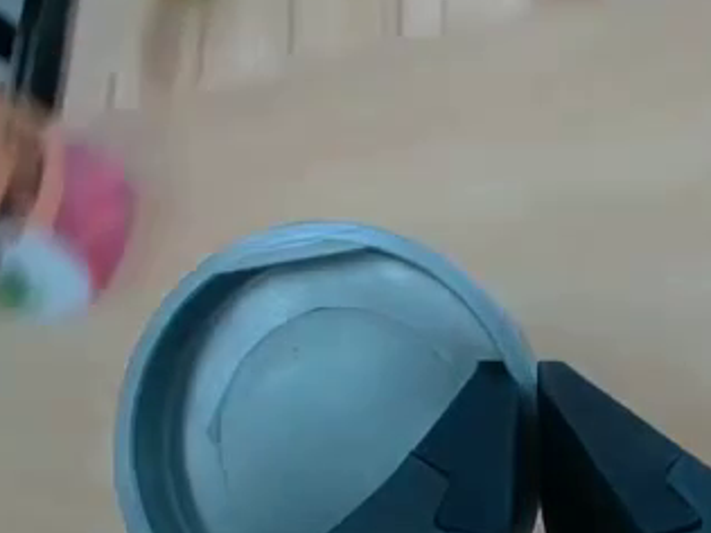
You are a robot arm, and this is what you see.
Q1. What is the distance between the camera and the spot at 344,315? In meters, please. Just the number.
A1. 0.116

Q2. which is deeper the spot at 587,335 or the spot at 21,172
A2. spot at 21,172

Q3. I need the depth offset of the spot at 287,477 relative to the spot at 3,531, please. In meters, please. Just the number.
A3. -0.118

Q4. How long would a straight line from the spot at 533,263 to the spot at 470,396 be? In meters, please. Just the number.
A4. 0.106

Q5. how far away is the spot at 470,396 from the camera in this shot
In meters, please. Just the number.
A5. 0.091

